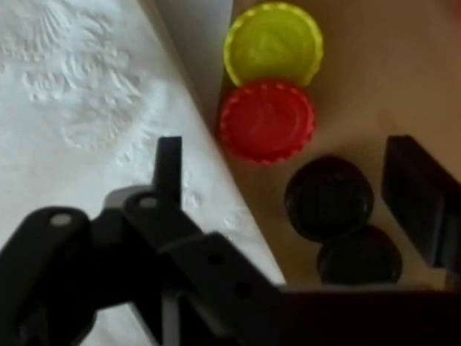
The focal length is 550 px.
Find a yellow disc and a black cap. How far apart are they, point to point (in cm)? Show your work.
Yellow disc: pixel (275, 38), depth ≈ 17.5 cm
Black cap: pixel (328, 198), depth ≈ 19.2 cm
Offset in the image plane ≈ 5.9 cm
Depth offset = 19.2 - 17.5 = 1.7 cm
Straight-line distance = √(offset in the image plane² + depth offset²) = √(5.9² + 1.7²) = 6.1 cm
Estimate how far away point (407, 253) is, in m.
0.209
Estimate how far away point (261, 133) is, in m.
0.183
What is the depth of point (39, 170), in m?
0.175
